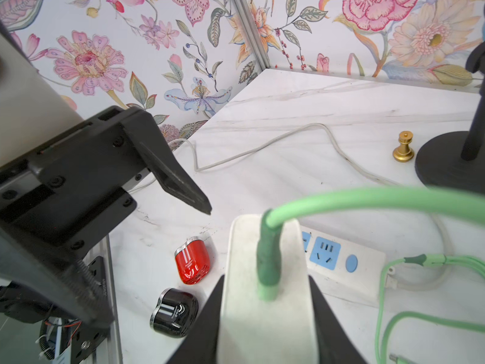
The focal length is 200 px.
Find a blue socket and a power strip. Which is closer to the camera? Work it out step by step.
Blue socket: pixel (327, 254), depth ≈ 26.8 cm
Power strip: pixel (366, 277), depth ≈ 23.6 cm
Depths: 23.6 < 26.8
Closer: power strip
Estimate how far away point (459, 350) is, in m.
0.20
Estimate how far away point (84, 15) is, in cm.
48.6
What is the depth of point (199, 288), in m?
0.35
